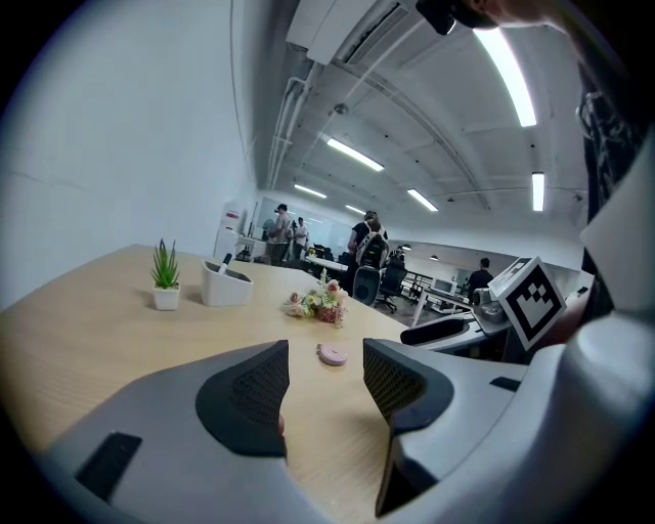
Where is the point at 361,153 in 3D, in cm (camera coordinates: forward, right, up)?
(249.8, 66.6, 210.0)

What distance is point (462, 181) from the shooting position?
2.89 m

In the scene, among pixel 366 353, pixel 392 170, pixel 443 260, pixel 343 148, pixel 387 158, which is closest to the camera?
pixel 366 353

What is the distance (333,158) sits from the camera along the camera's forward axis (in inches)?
157.73

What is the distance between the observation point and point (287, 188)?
5.23 meters

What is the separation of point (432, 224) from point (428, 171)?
1994mm

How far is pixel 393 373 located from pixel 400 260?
160.38 inches

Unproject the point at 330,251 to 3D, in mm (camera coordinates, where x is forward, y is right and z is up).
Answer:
(4475, 111, 391)

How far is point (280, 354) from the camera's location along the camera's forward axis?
8.5 cm

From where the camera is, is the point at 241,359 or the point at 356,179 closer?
the point at 241,359

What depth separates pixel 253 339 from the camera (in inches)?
9.88

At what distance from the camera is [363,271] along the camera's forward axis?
1.55 m

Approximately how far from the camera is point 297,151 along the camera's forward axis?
4100 millimetres

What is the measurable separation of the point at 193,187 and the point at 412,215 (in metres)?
6.04

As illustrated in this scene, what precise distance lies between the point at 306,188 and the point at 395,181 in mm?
3013

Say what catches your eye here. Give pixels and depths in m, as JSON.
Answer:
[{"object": "pink disc", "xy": [331, 355], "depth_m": 0.249}]

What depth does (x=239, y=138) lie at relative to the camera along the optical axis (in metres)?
1.65

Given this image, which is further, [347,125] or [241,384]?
[347,125]
